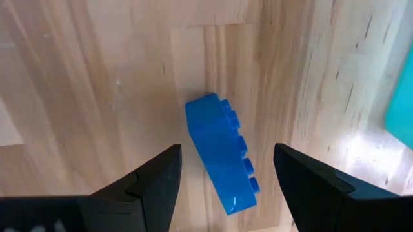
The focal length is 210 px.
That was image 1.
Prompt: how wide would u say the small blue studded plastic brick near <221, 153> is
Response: Roughly 0.9 inches.

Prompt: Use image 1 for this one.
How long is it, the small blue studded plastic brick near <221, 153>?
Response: That's around 2.6 inches.

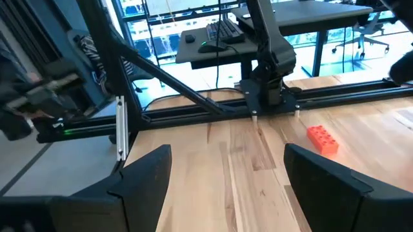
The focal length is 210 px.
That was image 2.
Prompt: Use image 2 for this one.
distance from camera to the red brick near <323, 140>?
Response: Somewhere near 16.2 inches.

